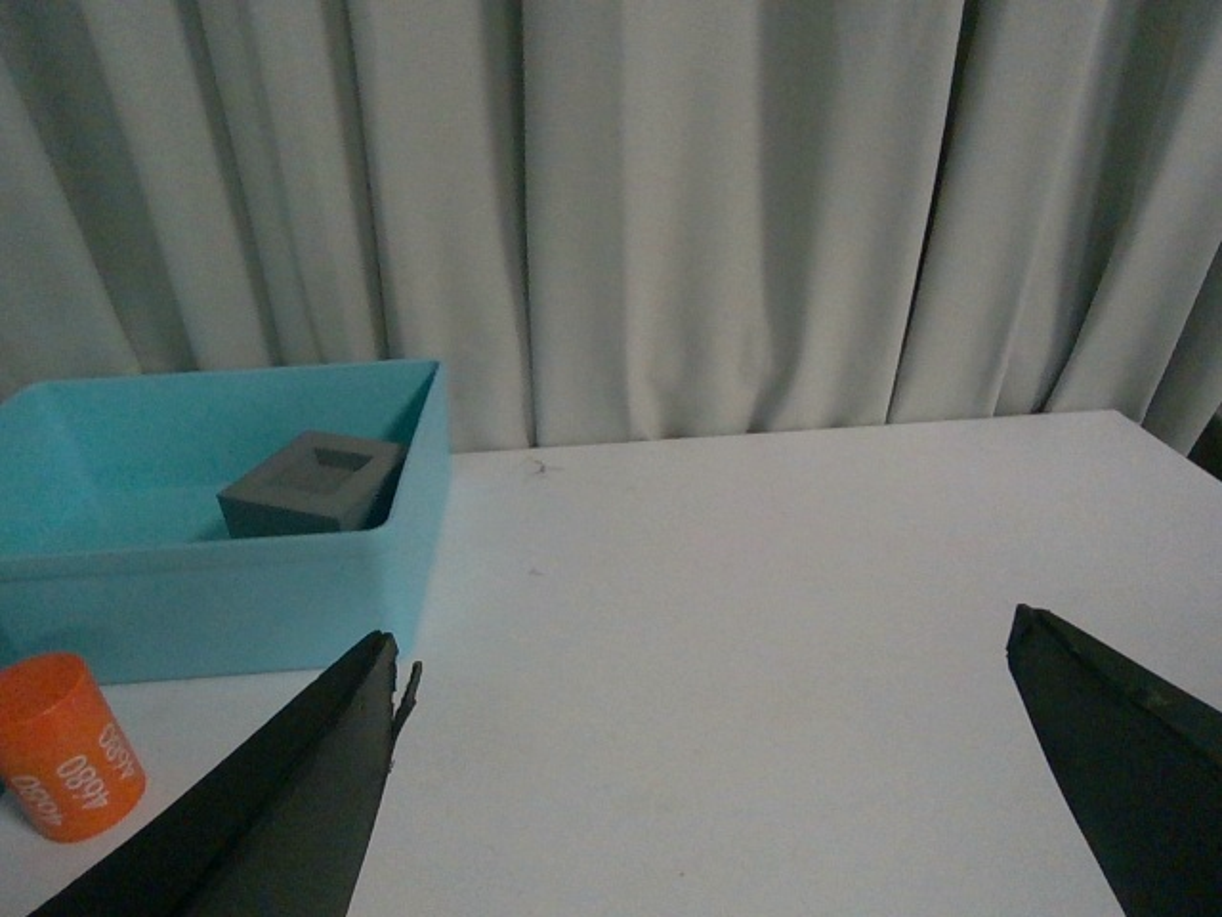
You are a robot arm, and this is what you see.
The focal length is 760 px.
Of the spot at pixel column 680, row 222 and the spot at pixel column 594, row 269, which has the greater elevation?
It's the spot at pixel column 680, row 222.
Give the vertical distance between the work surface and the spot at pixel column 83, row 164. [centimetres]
Its height is 25.3 cm.
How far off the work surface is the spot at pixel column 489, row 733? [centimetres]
It's 0.0 cm up.
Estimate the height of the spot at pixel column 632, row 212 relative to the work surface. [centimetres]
It's 20.9 cm up.
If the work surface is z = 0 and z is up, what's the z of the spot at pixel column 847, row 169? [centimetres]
Its height is 23.0 cm.
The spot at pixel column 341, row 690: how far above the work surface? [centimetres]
Its height is 27.3 cm.
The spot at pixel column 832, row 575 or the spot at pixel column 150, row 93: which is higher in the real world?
It's the spot at pixel column 150, row 93.
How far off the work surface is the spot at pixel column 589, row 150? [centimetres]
It's 25.4 cm up.
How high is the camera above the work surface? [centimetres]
The camera is at 33.8 cm.
